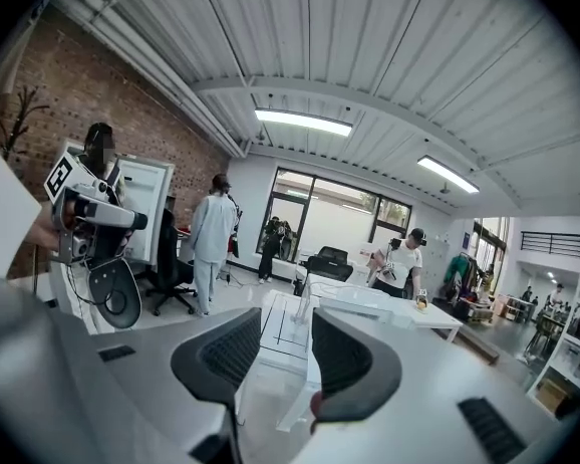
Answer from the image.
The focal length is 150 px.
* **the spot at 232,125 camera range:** 257 cm
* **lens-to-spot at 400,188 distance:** 305 cm
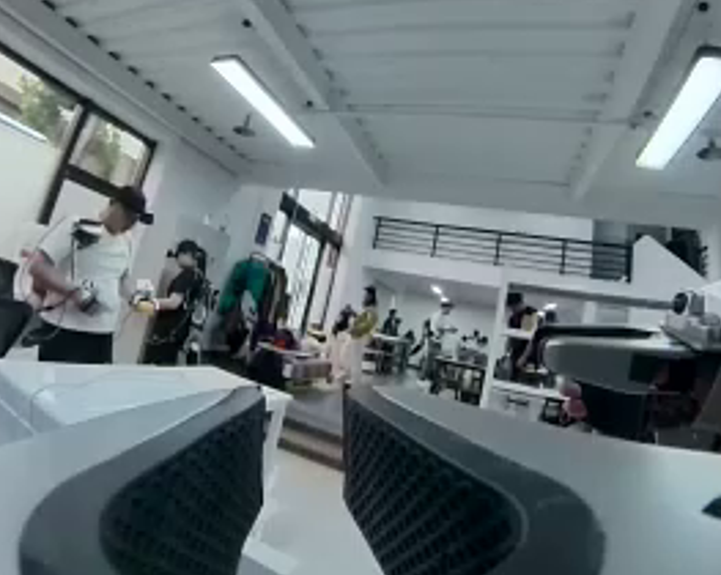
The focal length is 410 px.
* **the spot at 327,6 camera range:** 197 cm
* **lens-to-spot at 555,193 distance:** 390 cm
